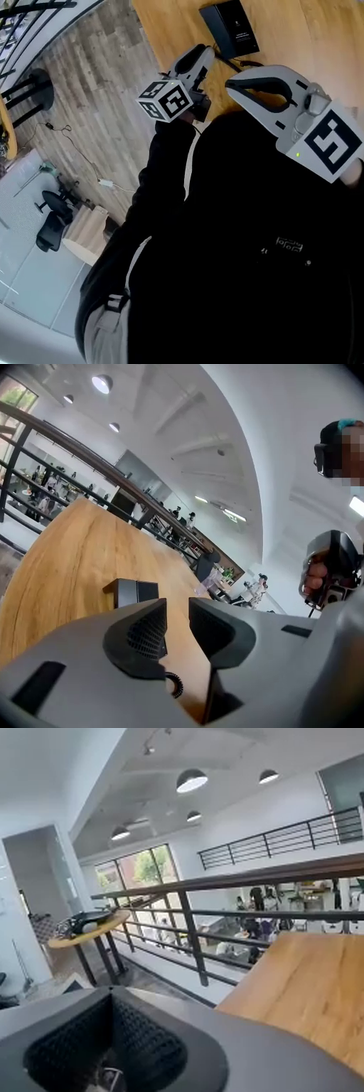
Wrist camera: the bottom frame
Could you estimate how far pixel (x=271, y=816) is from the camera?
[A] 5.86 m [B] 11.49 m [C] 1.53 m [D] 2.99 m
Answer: A
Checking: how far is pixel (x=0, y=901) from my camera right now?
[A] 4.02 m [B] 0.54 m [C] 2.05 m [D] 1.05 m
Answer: C
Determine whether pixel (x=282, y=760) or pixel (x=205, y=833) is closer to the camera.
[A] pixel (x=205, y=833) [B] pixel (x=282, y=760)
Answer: B
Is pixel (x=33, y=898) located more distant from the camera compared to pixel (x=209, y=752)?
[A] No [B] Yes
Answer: A
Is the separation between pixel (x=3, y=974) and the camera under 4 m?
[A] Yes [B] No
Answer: A
